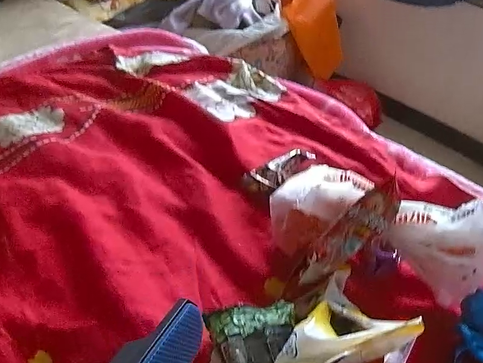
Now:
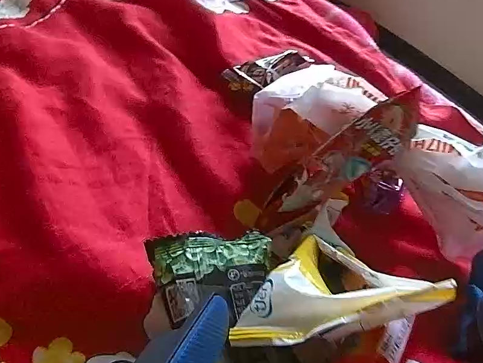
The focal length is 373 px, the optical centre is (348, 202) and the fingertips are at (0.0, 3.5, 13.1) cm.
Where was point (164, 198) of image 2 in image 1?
[210, 281]
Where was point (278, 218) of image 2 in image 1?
[300, 290]
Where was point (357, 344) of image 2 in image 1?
out of view
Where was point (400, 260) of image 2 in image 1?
[401, 312]
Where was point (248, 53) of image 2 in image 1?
[260, 156]
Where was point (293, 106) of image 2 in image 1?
[299, 206]
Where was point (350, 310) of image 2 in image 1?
[350, 346]
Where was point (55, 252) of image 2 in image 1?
[131, 327]
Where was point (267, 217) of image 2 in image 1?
[290, 289]
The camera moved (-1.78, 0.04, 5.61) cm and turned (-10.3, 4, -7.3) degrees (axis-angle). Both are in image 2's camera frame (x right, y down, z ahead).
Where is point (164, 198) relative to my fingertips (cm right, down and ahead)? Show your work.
Same point in image 1: (210, 281)
Lens distortion: too large to triangulate
Estimated depth ≈ 16.9 cm
Right of the camera ≈ -9.1 cm
Down from the camera ≈ -0.2 cm
From the fingertips = (right, down, depth) − fingertips = (-9.1, -0.2, 16.9) − (0.0, 3.5, 13.1) = (-9.1, -3.7, 3.8) cm
Between the fingers? no
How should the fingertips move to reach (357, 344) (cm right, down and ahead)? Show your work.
Same point in image 1: out of view, so can't triangulate
Estimated depth ≈ 13.0 cm
Right of the camera ≈ 0.3 cm
Down from the camera ≈ 5.2 cm
From the fingertips = (right, down, depth) − fingertips = (0.3, 5.2, 13.0) − (0.0, 3.5, 13.1) = (0.3, 1.7, -0.1) cm
Between the fingers? maybe
